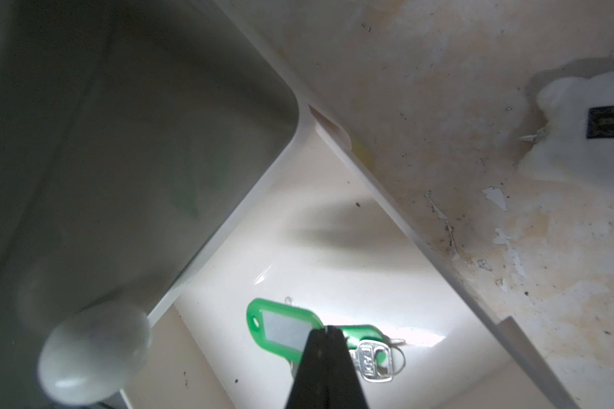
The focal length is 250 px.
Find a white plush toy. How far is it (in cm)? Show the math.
Pixel: (600, 143)
Edges: (593, 77), (593, 188)
Apparent span = 188 - 77 = 111 px
Real span ≈ 6.2 cm
Distance = focal length * real span / apparent span = 250 * 6.2 / 111 = 14.0 cm
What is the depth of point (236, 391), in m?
0.181
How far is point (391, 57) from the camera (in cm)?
22.2
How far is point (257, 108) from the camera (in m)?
0.068
